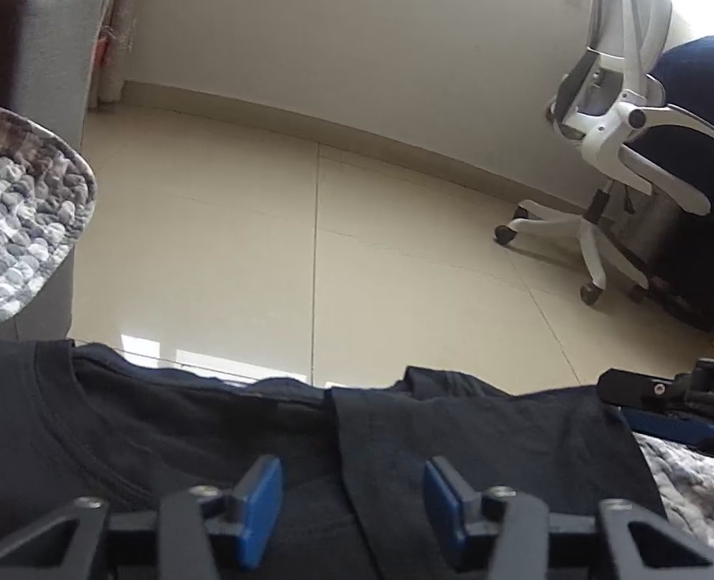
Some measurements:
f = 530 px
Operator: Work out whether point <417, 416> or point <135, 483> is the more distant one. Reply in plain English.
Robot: It would be point <417, 416>.
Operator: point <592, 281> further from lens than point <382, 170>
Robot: no
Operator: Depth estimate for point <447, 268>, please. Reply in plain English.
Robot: Approximately 1.35 m.
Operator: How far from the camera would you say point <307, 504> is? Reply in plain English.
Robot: It's about 0.16 m away.
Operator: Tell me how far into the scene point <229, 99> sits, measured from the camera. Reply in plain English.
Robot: I'd say 1.77 m.
